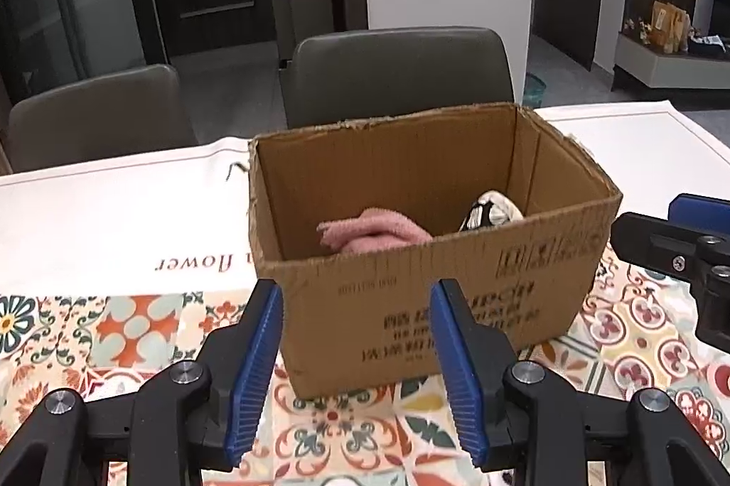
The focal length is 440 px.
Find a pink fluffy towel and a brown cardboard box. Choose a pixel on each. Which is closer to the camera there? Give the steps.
Pink fluffy towel: pixel (379, 230), depth ~ 34.4 cm
Brown cardboard box: pixel (355, 330), depth ~ 25.5 cm
Depths: 25.5 < 34.4
Closer: brown cardboard box
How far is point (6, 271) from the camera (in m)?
0.422
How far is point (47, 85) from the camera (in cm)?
144.4
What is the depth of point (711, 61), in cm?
192.2
